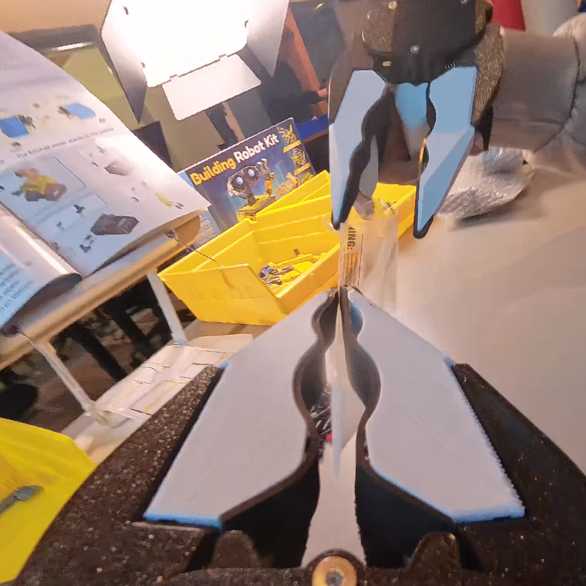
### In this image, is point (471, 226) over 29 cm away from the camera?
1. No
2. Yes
2

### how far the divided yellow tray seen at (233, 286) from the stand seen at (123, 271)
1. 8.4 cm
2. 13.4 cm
2

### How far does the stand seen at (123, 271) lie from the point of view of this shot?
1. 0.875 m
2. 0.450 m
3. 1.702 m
2

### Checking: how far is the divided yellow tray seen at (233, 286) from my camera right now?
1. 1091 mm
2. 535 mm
2

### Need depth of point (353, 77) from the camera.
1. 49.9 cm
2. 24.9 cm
2

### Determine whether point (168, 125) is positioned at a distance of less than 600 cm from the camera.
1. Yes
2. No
1

